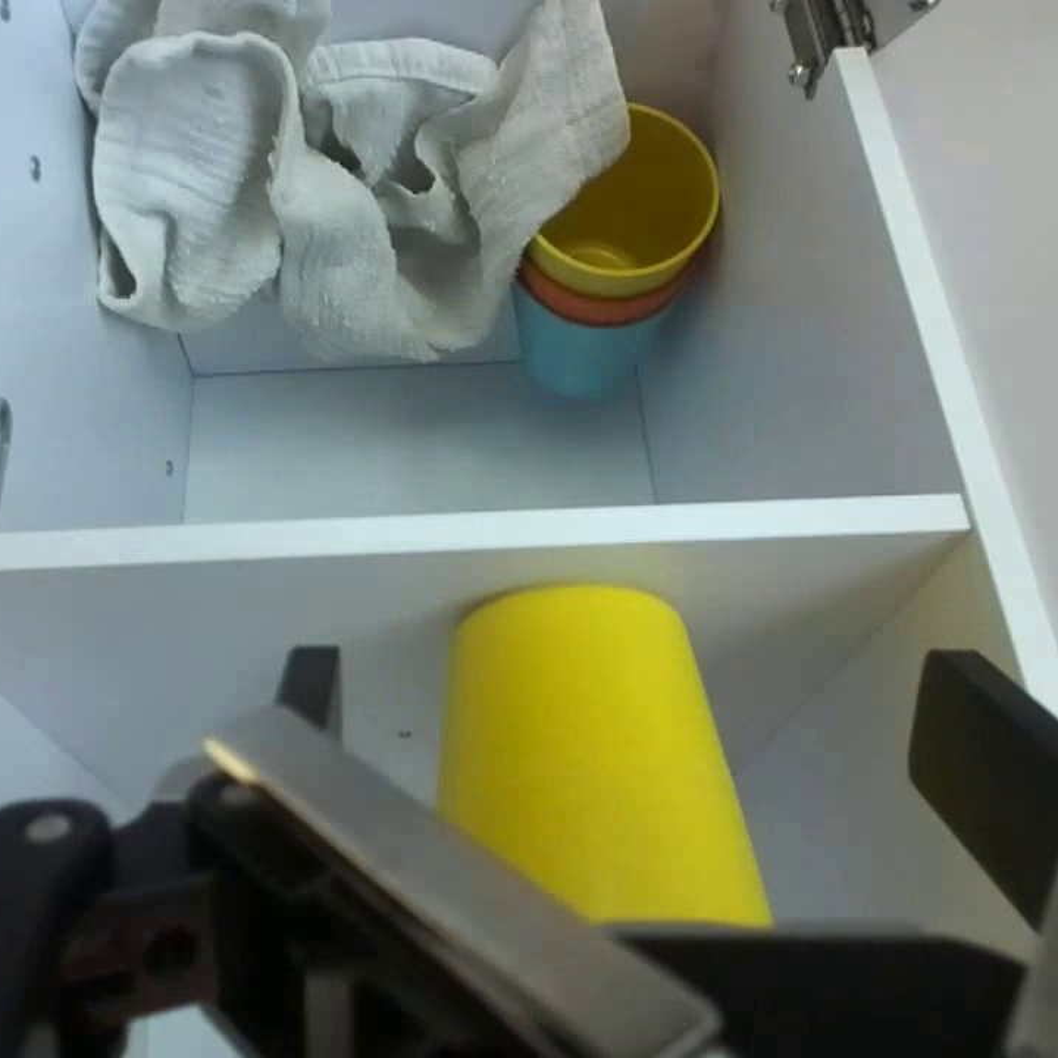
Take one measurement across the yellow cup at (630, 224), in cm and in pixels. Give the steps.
Real size: about 7.0 cm
Edge pixels: (580, 293), (694, 136)
Size in the image = sqrt((694 - 580)^2 + (293 - 136)^2) = 194 px
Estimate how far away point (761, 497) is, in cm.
37.5
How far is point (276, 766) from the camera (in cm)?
10.9
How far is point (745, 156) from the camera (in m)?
0.38
